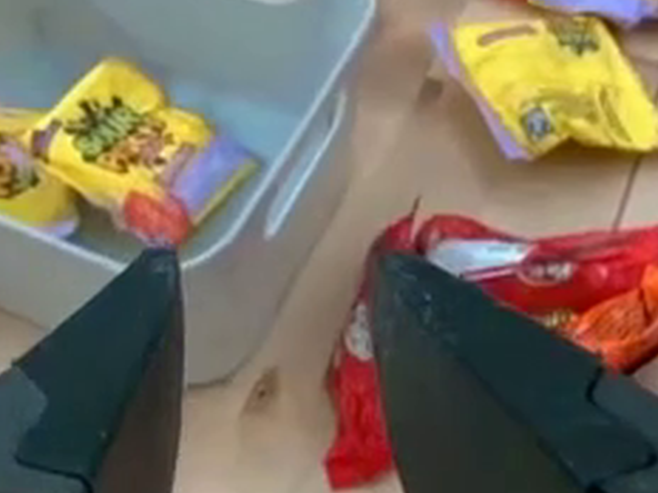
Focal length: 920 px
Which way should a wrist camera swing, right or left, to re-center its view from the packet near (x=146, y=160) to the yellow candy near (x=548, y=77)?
Right.

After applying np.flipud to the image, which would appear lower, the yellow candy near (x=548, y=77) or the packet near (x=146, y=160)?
The yellow candy.

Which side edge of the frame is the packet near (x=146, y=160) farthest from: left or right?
Right.

